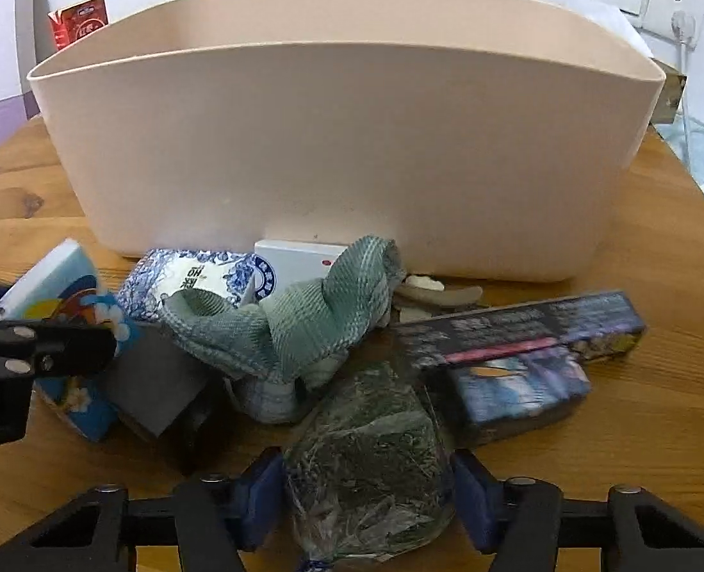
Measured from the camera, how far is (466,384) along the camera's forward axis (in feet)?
0.521

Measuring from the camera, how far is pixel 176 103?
0.163 metres

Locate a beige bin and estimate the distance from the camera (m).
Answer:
[349,155], 0.175 m

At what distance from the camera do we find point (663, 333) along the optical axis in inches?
8.14

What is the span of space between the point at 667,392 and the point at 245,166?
0.678 ft

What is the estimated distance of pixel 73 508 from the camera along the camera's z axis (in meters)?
0.073

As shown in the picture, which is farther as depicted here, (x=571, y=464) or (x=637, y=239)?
(x=637, y=239)

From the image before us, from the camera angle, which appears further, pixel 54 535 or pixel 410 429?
pixel 410 429

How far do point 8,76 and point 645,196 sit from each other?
835 millimetres

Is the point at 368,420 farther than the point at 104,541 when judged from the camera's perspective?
Yes

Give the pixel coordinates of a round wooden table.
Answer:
(695,412)

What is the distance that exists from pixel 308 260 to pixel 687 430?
0.182 m

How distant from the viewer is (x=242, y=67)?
0.494ft

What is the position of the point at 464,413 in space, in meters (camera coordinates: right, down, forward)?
(0.038, 0.042, 0.153)

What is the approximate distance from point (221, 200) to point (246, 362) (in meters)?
0.086

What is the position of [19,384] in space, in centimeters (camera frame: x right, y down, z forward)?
(-7.8, 2.0, 9.1)

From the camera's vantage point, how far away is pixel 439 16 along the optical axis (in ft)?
0.981

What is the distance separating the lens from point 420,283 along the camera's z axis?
21.8 centimetres

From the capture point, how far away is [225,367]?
5.95 inches
